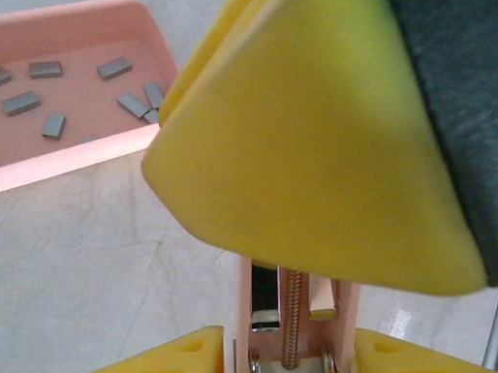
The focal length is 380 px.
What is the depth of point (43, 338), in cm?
25.9
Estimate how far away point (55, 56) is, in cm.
33.7
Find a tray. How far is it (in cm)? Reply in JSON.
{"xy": [67, 164], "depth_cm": 28.8}
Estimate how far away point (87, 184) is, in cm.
30.4
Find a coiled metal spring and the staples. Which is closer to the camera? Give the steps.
Coiled metal spring: at (292, 315), depth ≈ 7.2 cm
Staples: at (22, 101), depth ≈ 31.0 cm
Comparison: 7.2 < 31.0
Closer to the camera: coiled metal spring
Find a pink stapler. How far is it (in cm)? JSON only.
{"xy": [346, 305], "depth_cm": 7.0}
